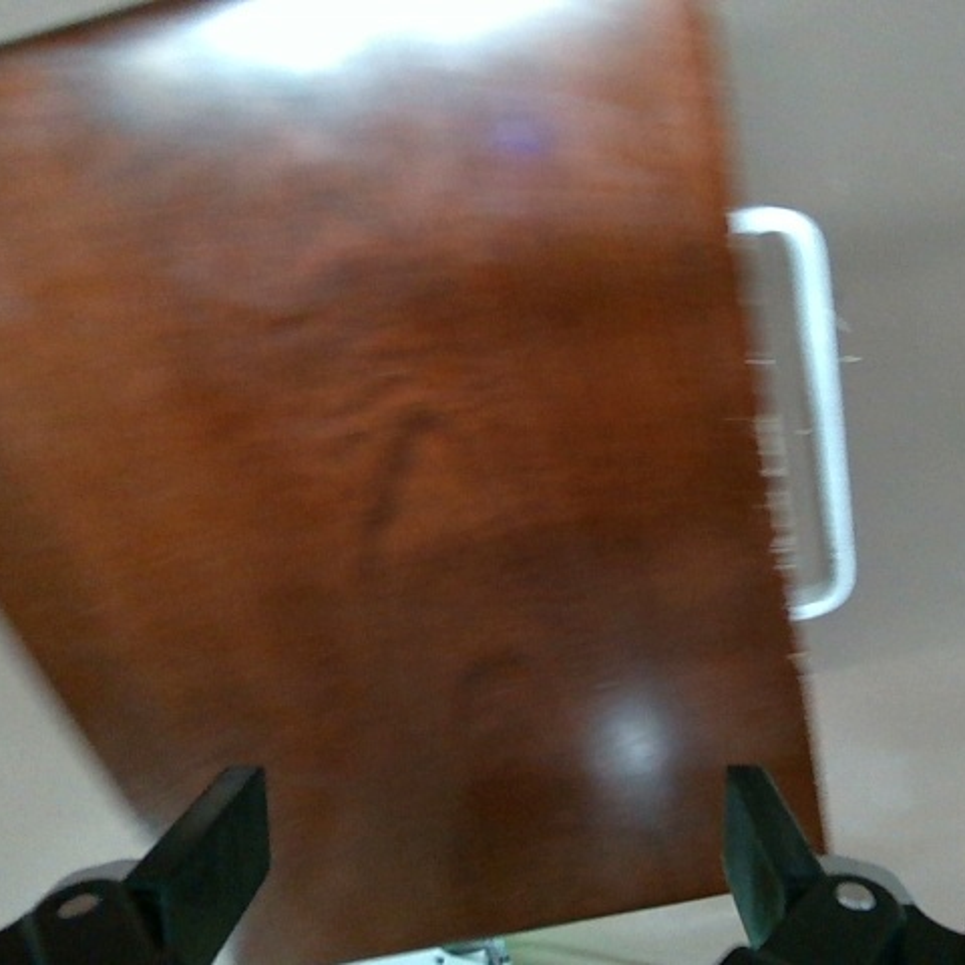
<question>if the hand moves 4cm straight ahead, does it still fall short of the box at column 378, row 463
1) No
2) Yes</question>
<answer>2</answer>
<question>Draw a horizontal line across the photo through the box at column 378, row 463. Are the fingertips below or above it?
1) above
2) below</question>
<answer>2</answer>
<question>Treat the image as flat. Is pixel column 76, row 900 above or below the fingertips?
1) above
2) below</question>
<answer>2</answer>
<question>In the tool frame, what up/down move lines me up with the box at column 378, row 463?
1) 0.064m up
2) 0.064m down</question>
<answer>1</answer>
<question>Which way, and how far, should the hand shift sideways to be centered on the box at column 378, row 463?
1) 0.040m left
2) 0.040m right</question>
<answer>1</answer>
